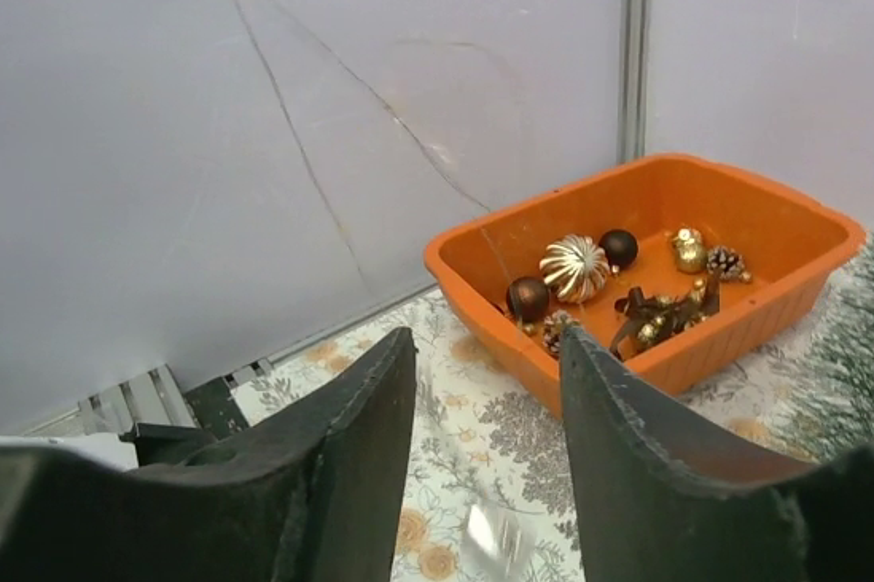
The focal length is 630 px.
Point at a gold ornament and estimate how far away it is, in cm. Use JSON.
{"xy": [573, 264], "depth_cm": 66.7}
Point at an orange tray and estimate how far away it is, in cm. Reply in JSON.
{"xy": [793, 240], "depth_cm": 66.5}
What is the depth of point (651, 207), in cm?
79.5
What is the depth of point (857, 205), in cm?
75.7
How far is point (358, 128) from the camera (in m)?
0.712
